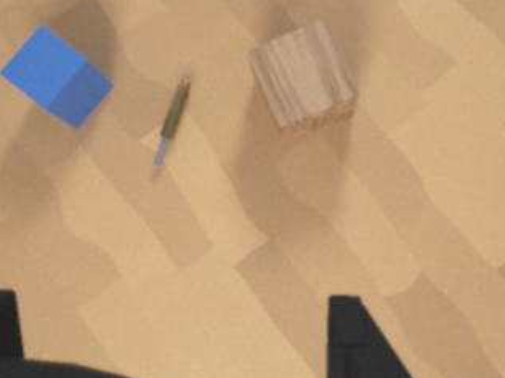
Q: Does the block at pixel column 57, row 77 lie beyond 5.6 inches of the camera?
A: Yes
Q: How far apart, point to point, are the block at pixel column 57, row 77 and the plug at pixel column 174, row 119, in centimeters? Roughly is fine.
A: Best guess: 6 centimeters.
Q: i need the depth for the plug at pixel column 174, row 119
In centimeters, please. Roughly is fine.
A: I'd say 33 centimeters.
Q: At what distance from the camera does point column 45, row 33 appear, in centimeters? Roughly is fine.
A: Point column 45, row 33 sits about 31 centimeters away.
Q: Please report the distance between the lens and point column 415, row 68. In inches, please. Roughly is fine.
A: Looks like 13 inches.
